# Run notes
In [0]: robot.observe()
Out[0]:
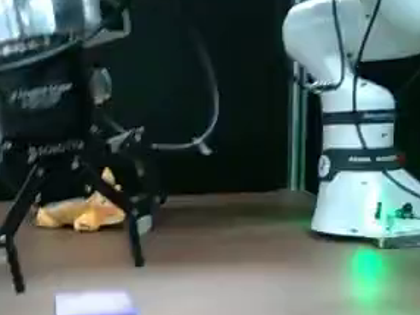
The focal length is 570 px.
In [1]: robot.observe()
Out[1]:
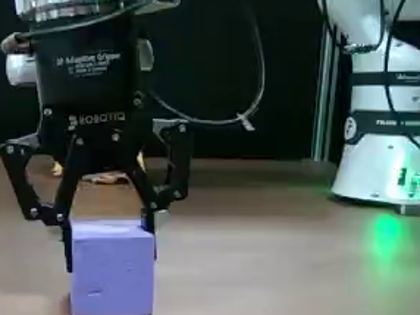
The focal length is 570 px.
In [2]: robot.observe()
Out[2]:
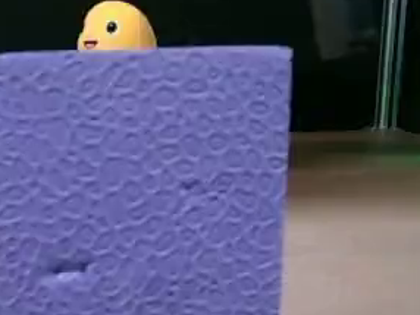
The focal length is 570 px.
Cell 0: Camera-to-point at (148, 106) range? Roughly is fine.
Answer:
158 centimetres.
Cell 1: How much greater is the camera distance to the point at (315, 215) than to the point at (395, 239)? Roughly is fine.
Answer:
Something like 13 centimetres.
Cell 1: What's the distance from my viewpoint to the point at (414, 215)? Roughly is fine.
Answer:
It's about 91 centimetres away.
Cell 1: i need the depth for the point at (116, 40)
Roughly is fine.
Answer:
The depth is 38 centimetres.
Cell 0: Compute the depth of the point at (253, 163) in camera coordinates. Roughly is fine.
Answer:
It's about 166 centimetres away.
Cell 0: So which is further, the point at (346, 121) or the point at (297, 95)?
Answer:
The point at (297, 95) is further.
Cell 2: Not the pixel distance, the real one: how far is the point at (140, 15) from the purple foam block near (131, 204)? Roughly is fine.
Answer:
I get 78 centimetres.
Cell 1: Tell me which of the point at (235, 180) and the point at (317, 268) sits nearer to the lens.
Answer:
The point at (317, 268) is closer.
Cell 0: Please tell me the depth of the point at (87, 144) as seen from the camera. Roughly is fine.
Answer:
That's 50 centimetres.
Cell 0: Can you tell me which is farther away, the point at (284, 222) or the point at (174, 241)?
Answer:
It's the point at (284, 222).
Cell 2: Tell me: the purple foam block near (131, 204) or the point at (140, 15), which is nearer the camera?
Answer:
the purple foam block near (131, 204)
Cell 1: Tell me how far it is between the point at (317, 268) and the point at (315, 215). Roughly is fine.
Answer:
Just about 28 centimetres.
